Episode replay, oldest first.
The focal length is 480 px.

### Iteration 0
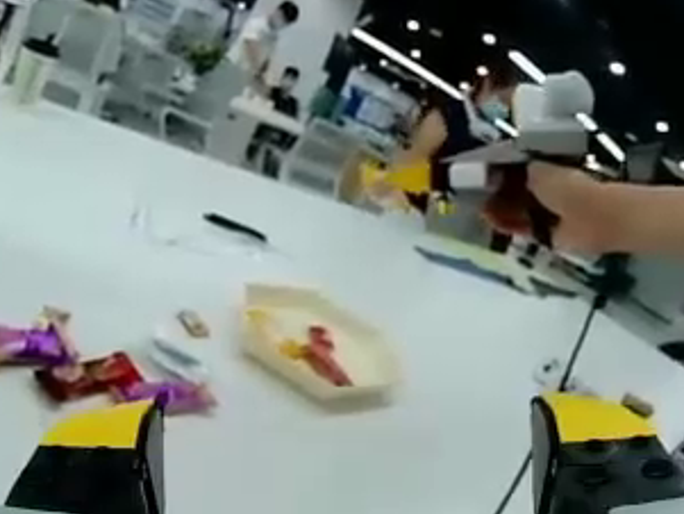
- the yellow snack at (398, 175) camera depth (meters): 0.43
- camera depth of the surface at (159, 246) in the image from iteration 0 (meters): 0.63
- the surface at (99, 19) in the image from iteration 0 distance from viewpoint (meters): 1.70

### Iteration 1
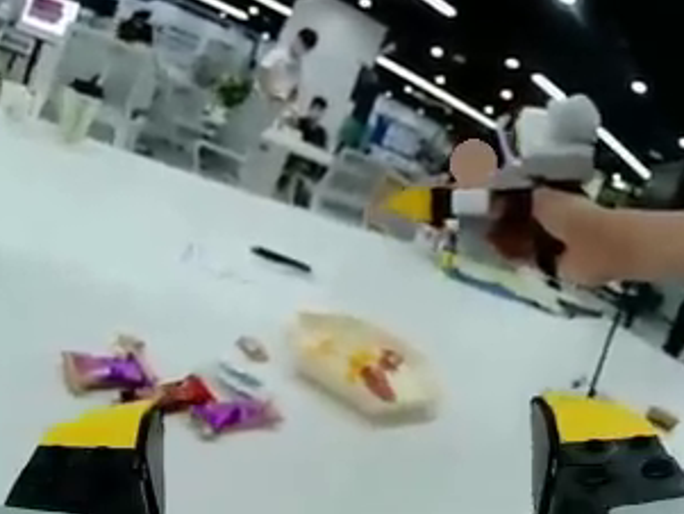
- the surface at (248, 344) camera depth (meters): 0.56
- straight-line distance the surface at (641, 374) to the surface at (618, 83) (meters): 4.20

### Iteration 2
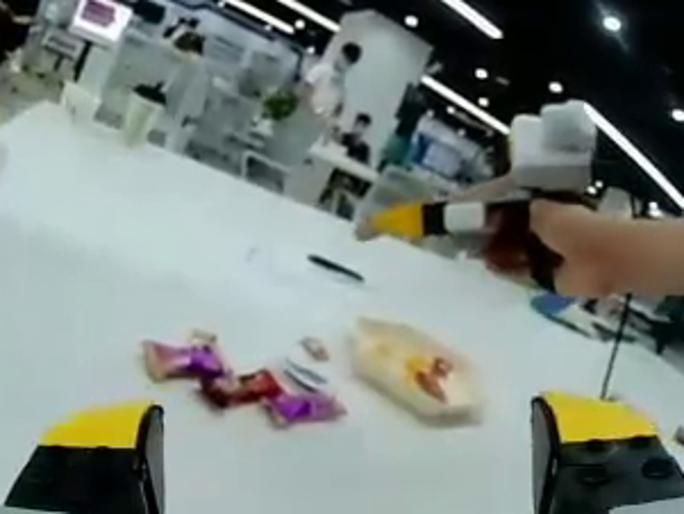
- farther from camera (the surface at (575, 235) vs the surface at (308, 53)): surface at (308, 53)
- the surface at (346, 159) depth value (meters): 3.46
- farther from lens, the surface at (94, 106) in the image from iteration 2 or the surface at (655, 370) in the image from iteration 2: surface at (655, 370) in the image from iteration 2

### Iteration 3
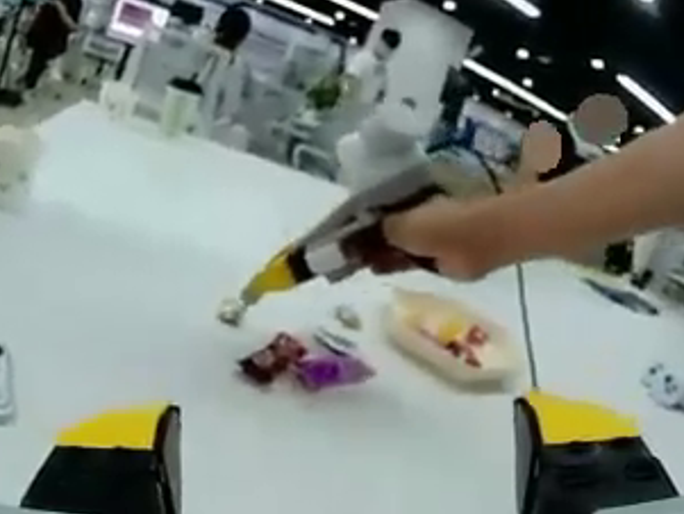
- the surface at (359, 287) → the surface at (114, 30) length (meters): 2.67
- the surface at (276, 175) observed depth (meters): 1.19
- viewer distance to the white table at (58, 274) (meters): 0.41
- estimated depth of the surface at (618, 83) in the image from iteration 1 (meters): 4.21
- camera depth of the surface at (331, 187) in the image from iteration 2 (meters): 3.48

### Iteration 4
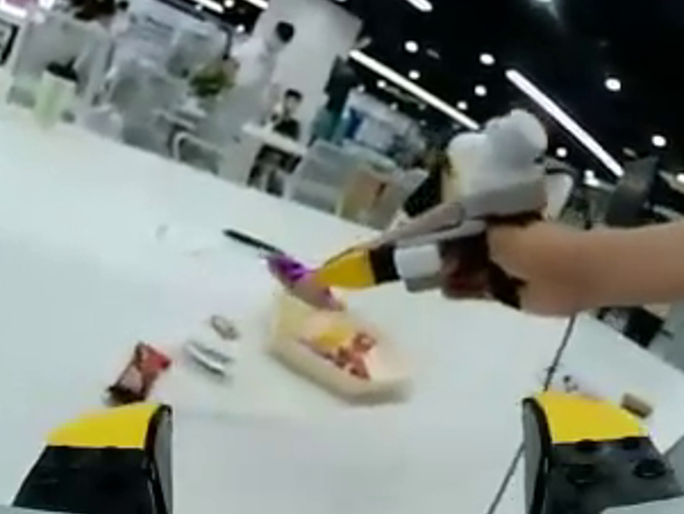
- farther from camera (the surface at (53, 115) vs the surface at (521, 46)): surface at (521, 46)
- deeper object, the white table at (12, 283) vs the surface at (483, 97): surface at (483, 97)

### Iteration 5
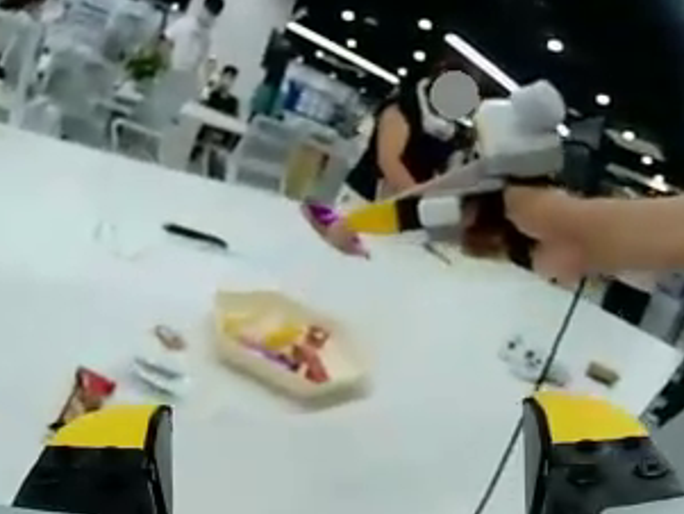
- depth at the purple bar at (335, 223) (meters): 0.40
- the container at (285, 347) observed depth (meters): 0.57
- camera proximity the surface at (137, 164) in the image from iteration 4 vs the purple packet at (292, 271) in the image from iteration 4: purple packet at (292, 271) in the image from iteration 4
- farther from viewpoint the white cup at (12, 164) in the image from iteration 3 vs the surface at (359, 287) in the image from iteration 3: surface at (359, 287) in the image from iteration 3
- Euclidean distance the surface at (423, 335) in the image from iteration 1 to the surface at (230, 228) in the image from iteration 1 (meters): 0.43
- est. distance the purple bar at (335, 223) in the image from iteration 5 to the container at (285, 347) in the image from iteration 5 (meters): 0.23
